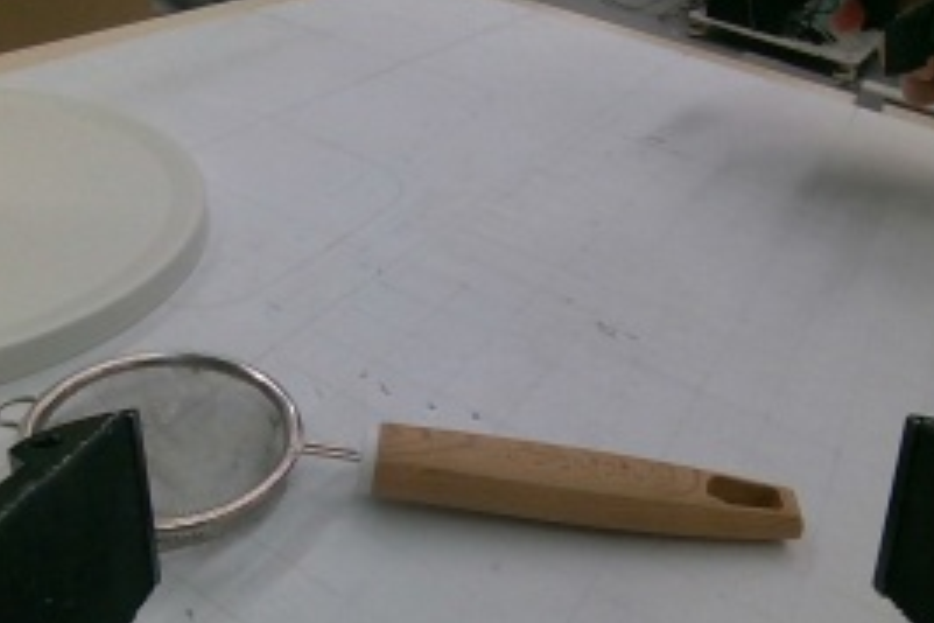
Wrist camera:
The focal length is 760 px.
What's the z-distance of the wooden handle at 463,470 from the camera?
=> About 20 cm.
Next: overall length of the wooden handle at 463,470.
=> About 12 cm.
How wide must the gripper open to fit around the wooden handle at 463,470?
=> About 2 cm.
